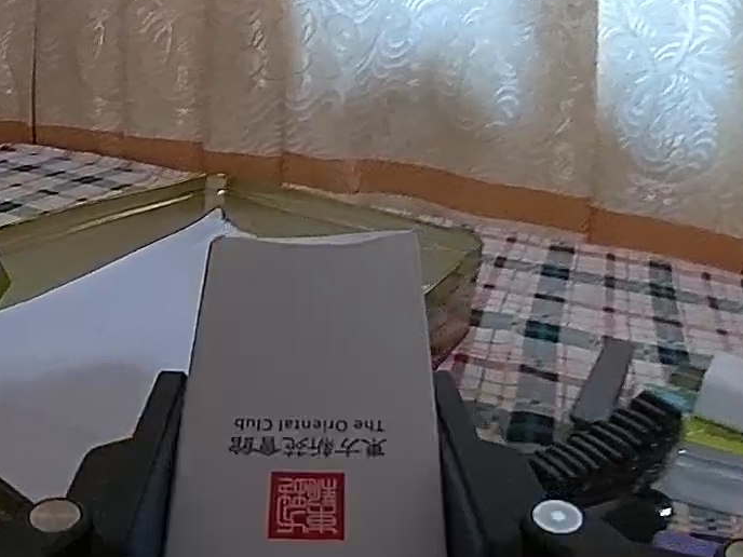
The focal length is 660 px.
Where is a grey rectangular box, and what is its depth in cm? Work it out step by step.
Pixel: (309, 425)
Edge pixels: (180, 431), (437, 436)
Size in pixels = √((437 - 180)² + (436 - 431)²) = 257 px
True size ≈ 4.0 cm
Depth = focal length × true size / size in pixels = 660 × 4.0 / 257 = 10.3 cm
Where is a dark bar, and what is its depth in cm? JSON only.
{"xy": [604, 381], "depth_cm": 26.6}
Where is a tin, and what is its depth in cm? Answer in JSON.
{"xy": [455, 280], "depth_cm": 32.9}
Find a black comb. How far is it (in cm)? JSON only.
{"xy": [604, 440], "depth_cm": 18.5}
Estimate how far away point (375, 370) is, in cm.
10.5
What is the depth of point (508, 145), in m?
0.520
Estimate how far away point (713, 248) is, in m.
0.460
